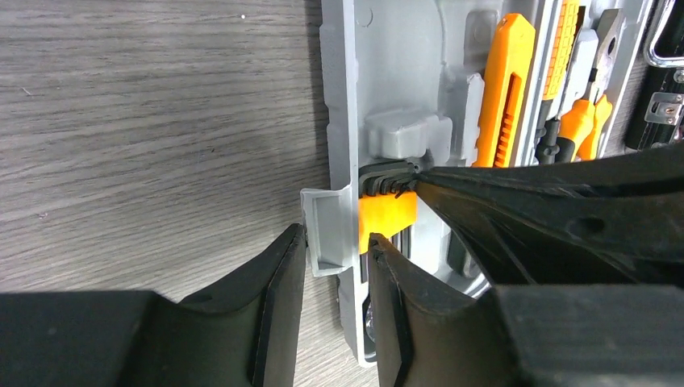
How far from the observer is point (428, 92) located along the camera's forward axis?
0.552 ft

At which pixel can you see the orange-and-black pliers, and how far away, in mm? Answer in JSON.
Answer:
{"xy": [587, 121], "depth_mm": 234}

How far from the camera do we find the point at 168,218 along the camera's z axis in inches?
4.95

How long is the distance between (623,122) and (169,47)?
41.2 cm

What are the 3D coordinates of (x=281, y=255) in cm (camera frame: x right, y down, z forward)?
(-1.9, 1.9, 10.8)

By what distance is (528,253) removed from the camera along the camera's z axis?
0.13 meters

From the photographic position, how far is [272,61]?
0.13 m

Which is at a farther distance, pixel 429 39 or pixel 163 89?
pixel 429 39

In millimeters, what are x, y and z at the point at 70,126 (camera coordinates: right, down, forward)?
(-79, -20, 100)

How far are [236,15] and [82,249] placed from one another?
0.09 meters

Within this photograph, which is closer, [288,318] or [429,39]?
[288,318]

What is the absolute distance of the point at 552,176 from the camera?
122mm

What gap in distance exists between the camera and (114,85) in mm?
102

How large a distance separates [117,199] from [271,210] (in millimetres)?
57

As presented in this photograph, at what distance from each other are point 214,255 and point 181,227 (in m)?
0.02

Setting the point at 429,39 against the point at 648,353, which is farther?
the point at 429,39

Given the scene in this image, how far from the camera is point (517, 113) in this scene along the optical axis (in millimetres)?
181

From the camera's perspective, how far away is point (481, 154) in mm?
187
